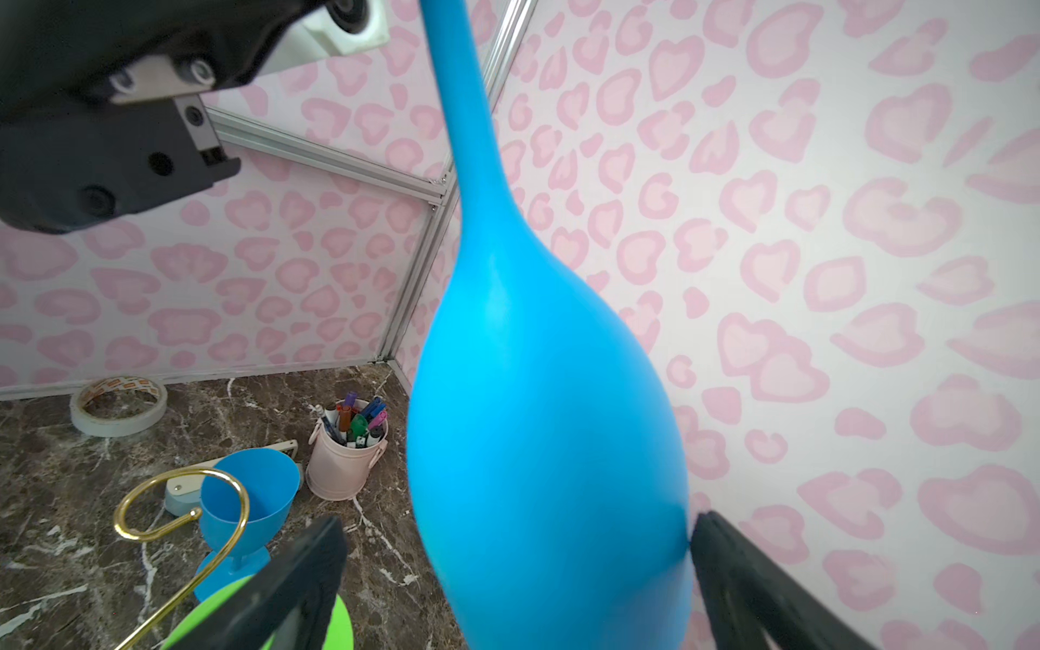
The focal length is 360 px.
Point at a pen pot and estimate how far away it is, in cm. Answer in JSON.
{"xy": [337, 468], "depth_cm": 52.8}
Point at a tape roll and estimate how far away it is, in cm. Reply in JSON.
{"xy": [103, 427], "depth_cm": 47.8}
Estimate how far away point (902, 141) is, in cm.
34.8
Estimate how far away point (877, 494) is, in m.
0.36
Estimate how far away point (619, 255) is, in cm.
53.0
